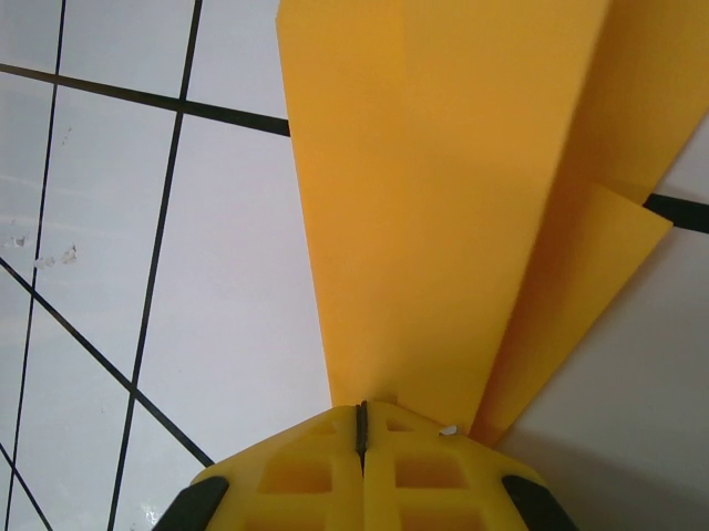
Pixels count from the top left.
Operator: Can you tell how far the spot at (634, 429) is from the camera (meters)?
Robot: The spot at (634, 429) sits about 0.068 meters away.
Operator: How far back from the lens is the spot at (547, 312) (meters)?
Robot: Around 0.072 meters.
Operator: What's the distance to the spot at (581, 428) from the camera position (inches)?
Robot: Roughly 2.8 inches.
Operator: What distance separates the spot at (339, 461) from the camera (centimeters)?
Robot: Maybe 6.8 centimeters.
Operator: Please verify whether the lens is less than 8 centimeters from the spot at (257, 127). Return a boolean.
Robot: False
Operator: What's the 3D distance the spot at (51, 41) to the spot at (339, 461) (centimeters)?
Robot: Just about 22.3 centimeters.
